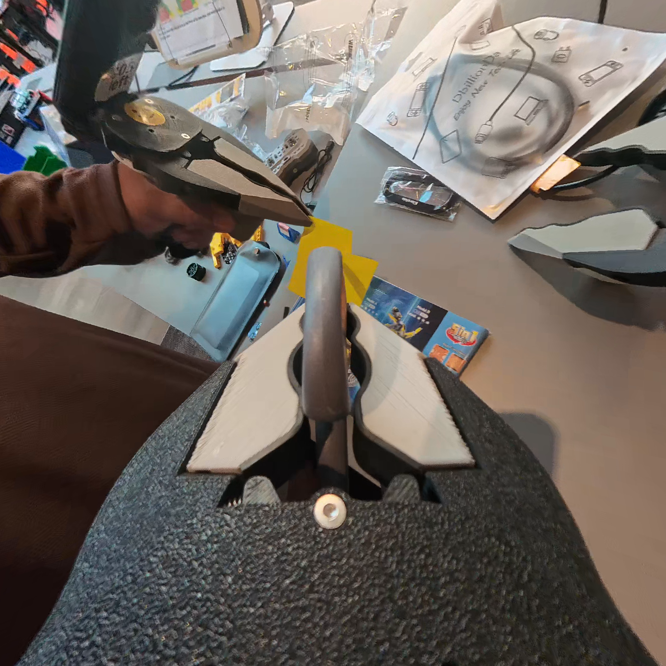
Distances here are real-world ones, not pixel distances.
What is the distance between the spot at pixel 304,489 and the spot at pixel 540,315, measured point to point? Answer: Around 0.245 metres, point to point.
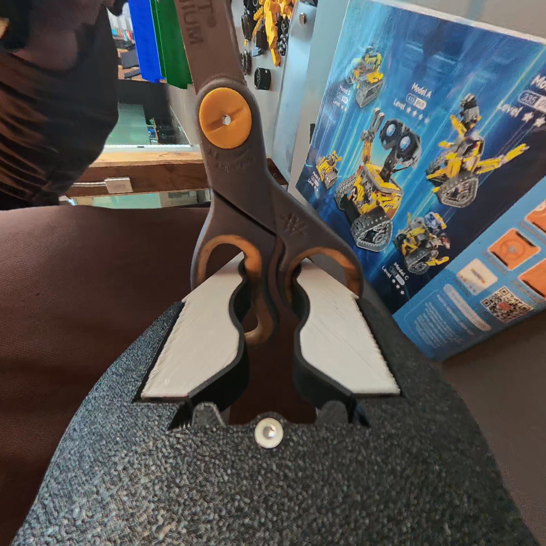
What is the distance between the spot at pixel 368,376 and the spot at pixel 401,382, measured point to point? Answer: Around 0.009 metres, point to point.
